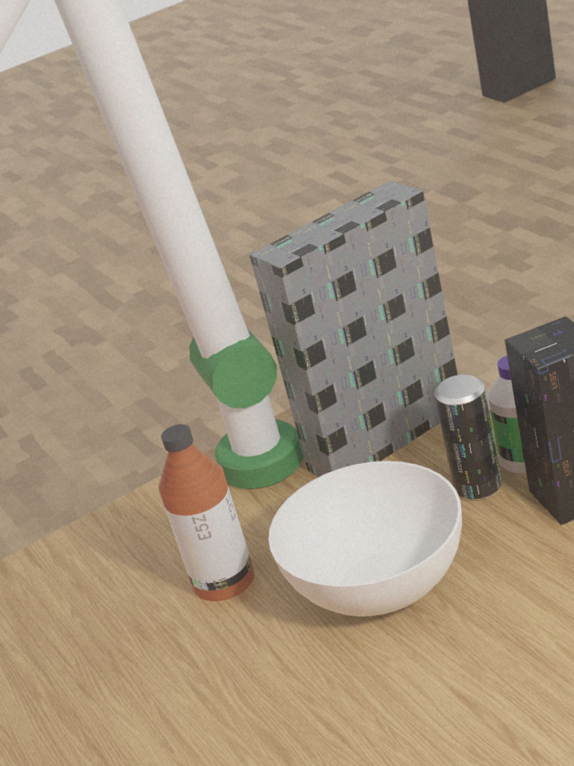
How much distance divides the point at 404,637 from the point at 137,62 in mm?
620

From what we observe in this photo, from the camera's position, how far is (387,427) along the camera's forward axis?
1.529m

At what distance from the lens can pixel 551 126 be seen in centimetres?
384.6

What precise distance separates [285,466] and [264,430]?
0.050 meters

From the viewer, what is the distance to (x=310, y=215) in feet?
12.154

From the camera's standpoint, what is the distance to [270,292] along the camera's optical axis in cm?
141.0

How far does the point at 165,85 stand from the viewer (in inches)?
196.36

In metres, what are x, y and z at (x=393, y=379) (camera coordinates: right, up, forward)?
(0.121, 0.004, 1.510)

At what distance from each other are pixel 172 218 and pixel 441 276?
1.920m

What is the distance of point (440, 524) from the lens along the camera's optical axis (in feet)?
4.473

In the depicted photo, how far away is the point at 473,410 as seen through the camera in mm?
1375

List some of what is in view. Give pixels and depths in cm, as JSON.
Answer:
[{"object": "box", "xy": [358, 327], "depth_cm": 145.4}, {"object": "can", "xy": [468, 437], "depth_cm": 139.1}]

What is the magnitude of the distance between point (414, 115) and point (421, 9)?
108.4 centimetres

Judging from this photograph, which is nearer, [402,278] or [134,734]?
[134,734]

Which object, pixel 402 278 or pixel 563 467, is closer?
pixel 563 467

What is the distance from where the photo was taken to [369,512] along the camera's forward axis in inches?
55.57

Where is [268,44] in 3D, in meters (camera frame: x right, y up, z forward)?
(-0.071, 1.308, 5.128)

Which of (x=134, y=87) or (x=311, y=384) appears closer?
(x=134, y=87)
